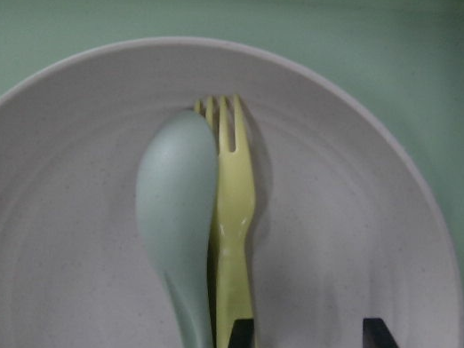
> If a person nudged the yellow fork at (236,193) into line with the gripper, toward which side of the image would they nudge it?
right
> If the gripper wants to steer clear of the pale mint-green spoon at (178,175), which way should it move laterally?
right
> Direction in the image for moving the pale mint-green spoon at (178,175) to the plate at (351,242)? Answer up or down.
down
> Should the gripper go up or down in the frame to retreat from the yellow fork at (236,193)?
down
